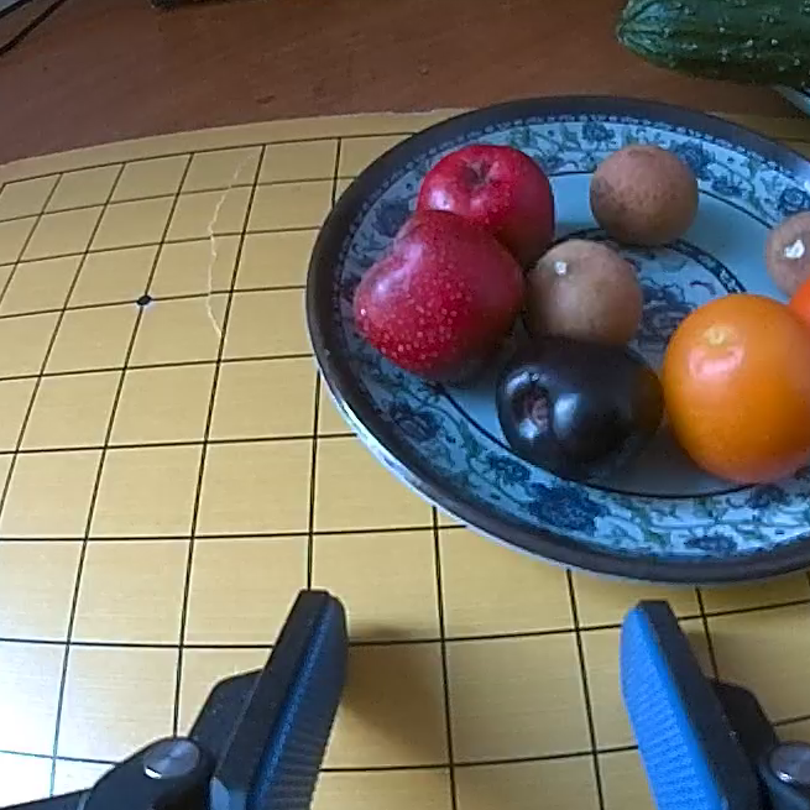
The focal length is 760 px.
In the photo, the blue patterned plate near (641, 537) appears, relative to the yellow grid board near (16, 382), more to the right.
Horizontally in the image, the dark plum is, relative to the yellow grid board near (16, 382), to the right.
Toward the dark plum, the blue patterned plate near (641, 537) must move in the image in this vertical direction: up.
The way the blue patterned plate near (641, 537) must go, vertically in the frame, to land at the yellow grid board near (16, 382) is up.
